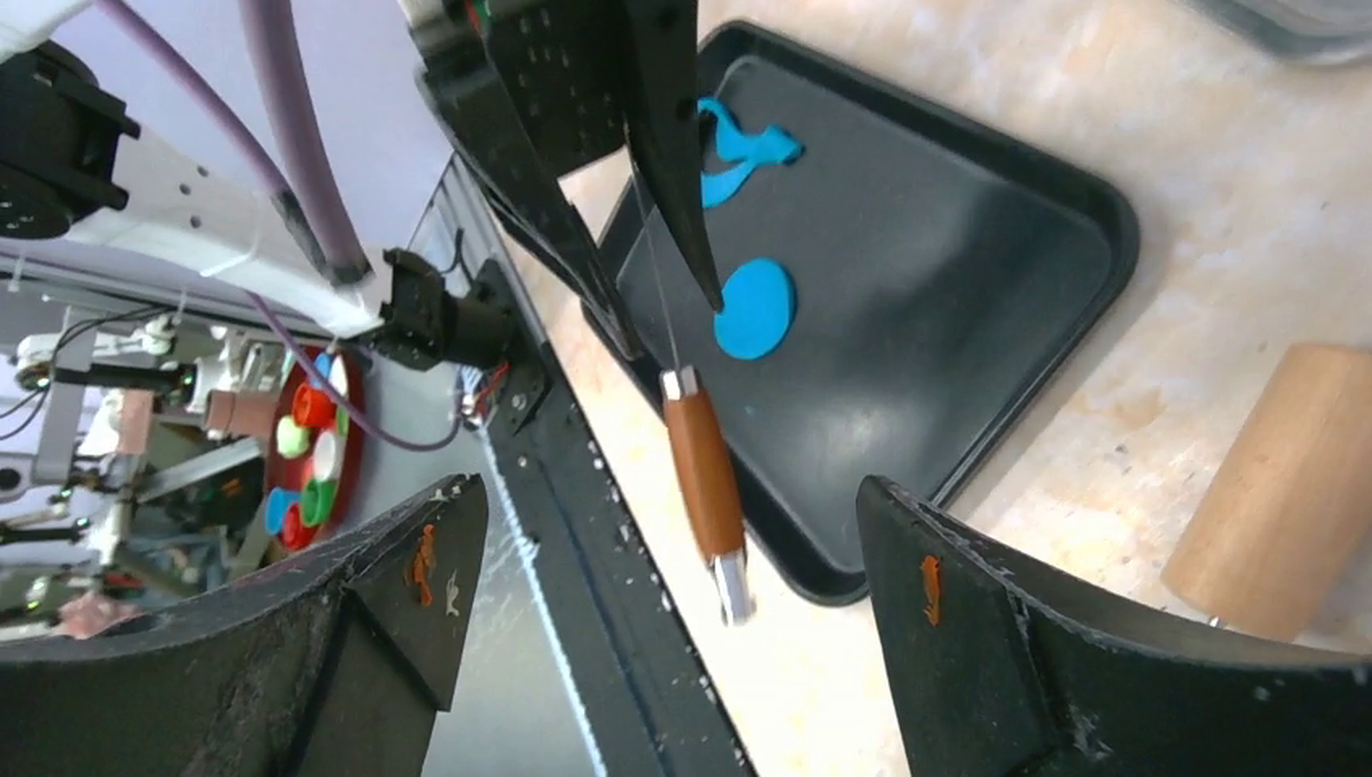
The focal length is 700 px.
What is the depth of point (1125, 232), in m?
0.279
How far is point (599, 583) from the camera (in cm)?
52.1
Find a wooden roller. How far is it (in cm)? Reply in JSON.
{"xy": [1274, 533], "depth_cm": 22.1}
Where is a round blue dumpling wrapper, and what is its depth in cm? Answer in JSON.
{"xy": [754, 319], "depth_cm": 44.3}
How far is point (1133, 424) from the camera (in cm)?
28.6
